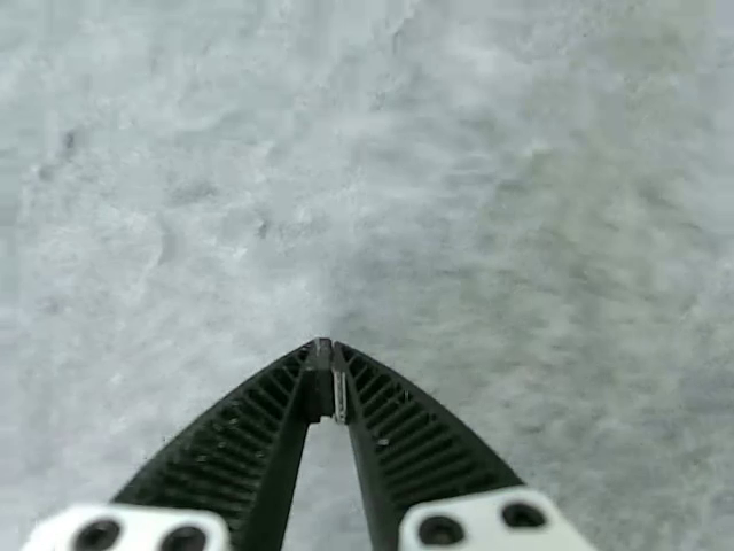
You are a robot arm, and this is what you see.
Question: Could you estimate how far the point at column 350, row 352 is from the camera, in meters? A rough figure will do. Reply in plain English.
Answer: The point at column 350, row 352 appears at a camera distance of 0.12 m.

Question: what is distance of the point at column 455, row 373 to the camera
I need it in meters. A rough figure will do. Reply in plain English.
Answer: Along the camera's viewing axis, the point at column 455, row 373 is 0.14 m out.

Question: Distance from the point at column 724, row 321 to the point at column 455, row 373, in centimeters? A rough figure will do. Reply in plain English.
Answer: The distance separating the point at column 455, row 373 and the point at column 724, row 321 is roughly 7 cm.

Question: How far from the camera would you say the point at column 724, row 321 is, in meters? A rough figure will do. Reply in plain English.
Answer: In camera coordinates, the point at column 724, row 321 has a depth of 0.14 m.

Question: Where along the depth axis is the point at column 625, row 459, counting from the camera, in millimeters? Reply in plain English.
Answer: In this image, the depth of the point at column 625, row 459 is roughly 142 mm.

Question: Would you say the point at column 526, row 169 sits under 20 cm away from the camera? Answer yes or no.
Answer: Yes.

